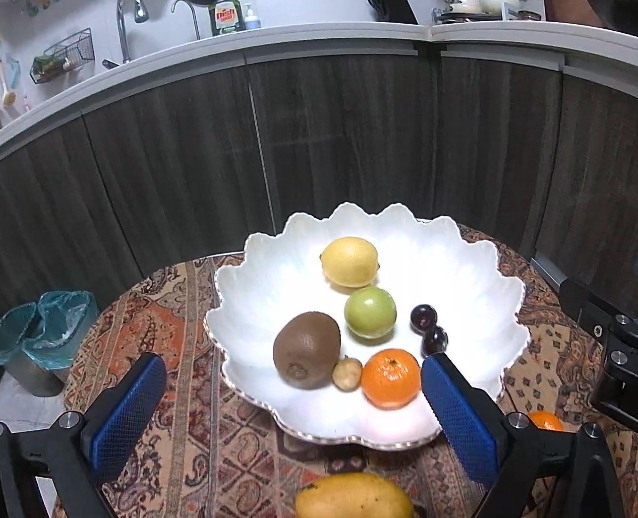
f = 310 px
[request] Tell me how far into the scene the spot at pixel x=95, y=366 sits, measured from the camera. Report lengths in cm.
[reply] It's 26.3 centimetres away.
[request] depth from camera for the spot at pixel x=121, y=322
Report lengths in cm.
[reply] Roughly 32.2 centimetres from the viewpoint.
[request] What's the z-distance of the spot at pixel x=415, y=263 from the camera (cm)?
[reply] Maybe 34.4 centimetres.
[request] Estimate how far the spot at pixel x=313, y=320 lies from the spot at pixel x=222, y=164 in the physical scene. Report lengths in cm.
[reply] About 53.5 centimetres, straight-line.
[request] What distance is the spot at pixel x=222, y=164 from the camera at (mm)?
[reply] About 658 millimetres from the camera.
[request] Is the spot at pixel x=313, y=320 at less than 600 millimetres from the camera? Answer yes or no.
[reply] yes
